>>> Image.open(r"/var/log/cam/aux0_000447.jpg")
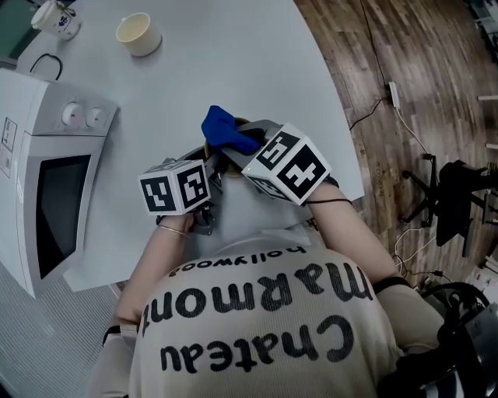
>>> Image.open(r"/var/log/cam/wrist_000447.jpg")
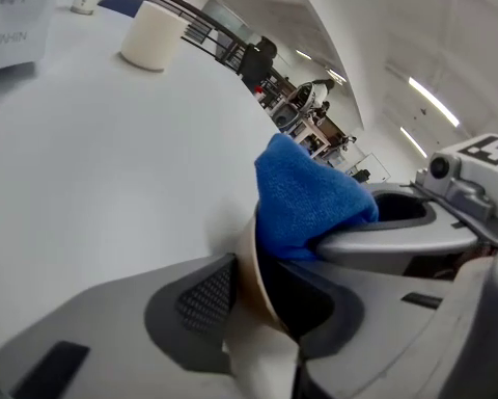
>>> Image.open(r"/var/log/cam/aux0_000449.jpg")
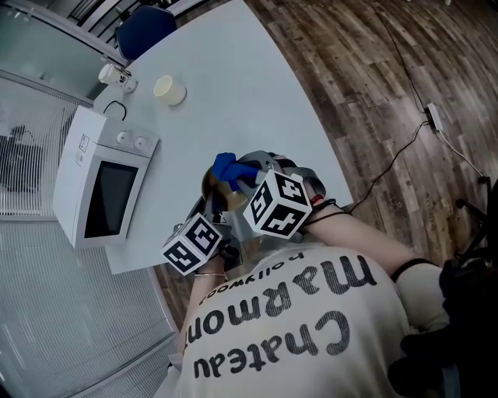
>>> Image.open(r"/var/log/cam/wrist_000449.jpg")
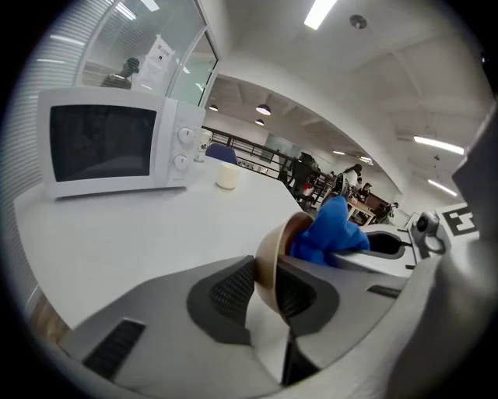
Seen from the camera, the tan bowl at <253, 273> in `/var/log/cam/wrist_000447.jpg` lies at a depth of 9.8 cm.
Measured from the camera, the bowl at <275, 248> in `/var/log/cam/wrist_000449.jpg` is 9.3 cm away.
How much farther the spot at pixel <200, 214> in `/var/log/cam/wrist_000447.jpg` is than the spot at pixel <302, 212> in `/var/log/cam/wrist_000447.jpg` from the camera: 4.3 cm.
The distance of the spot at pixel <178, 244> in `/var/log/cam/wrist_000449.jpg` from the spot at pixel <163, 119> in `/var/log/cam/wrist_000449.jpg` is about 27.4 cm.
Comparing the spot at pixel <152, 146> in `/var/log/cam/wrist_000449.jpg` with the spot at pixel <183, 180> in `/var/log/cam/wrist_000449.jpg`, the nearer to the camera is the spot at pixel <152, 146> in `/var/log/cam/wrist_000449.jpg`.
